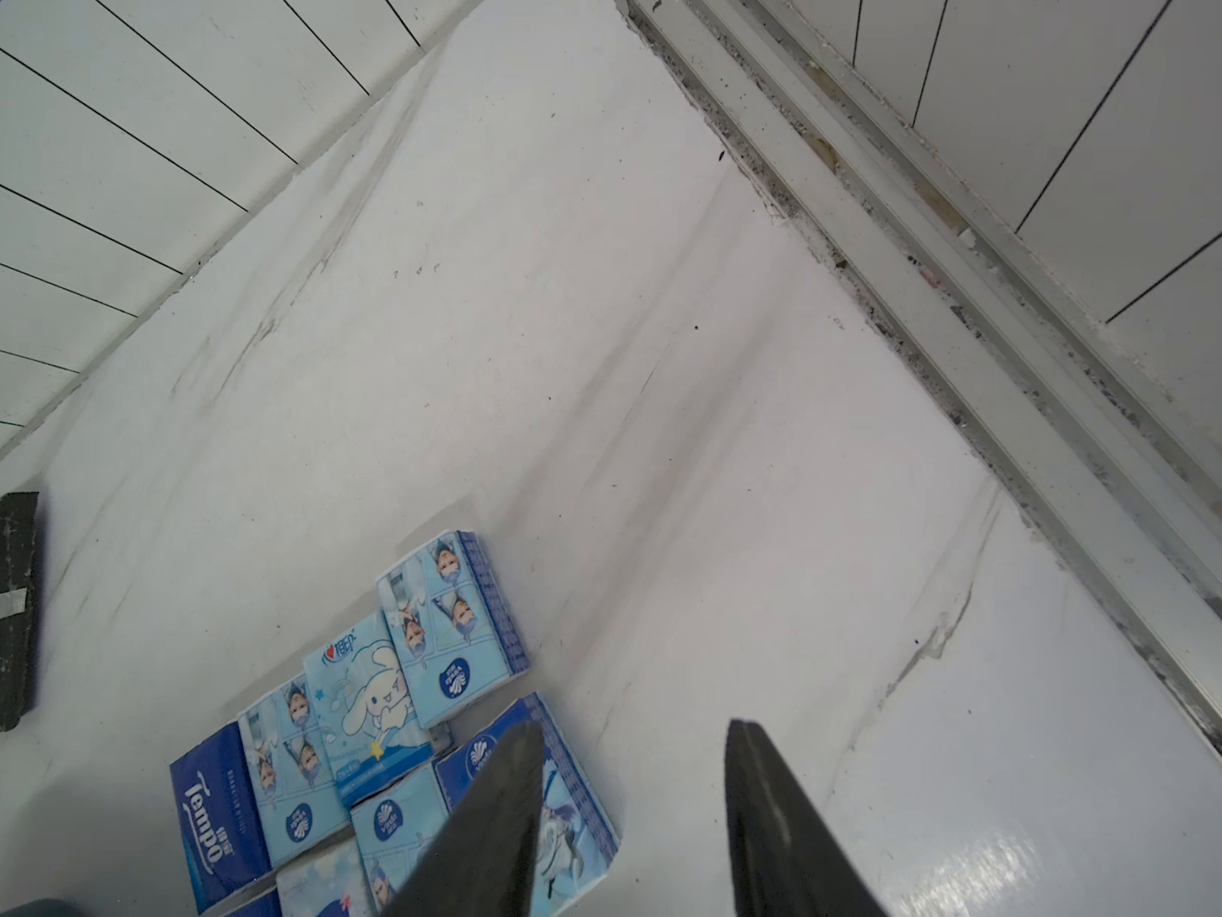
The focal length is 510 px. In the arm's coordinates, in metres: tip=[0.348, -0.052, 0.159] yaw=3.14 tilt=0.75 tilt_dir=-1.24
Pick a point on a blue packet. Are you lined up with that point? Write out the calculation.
Blue packet: pixel (457, 641)
Spot straight below the gripper: (729, 658)
Error right in the image ≈ -0.123 m
Error up in the image ≈ 0.006 m
Image right, in the arm's axes = (cos(yaw), sin(yaw)) = (cos(3.14), sin(3.14)) = (-1.000, 0.002)
Image up, in the arm's axes = (-sin(yaw), cos(yaw)) = (-0.002, -1.000)
Move = error right × image right + error up × image up = -0.123 × (-1.000, 0.002) + 0.006 × (-0.002, -1.000) = (0.123, -0.006) m
New position = tip + move = (0.348, -0.052) + (0.123, -0.006) = (0.471, -0.058) m
Distance to move = √(0.123² + (-0.006)²) = 0.123 m
Lined up (within 0.02 m)? 0.123 ≥ 0.02, so no
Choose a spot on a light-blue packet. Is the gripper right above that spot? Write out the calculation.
Light-blue packet: pixel (293, 788)
Spot straight below the gripper: (729, 658)
Error right in the image ≈ -0.214 m
Error up in the image ≈ -0.062 m
Image right, in the arm's axes = (cos(yaw), sin(yaw)) = (cos(3.14), sin(3.14)) = (-1.000, 0.002)
Image up, in the arm's axes = (-sin(yaw), cos(yaw)) = (-0.002, -1.000)
Move = error right × image right + error up × image up = -0.214 × (-1.000, 0.002) + (-0.062) × (-0.002, -1.000) = (0.214, 0.062) m
New position = tip + move = (0.348, -0.052) + (0.214, 0.062) = (0.562, 0.010) m
Distance to move = √(0.214² + 0.062²) = 0.223 m
Lined up (within 0.02 m)? 0.223 ≥ 0.02, so no
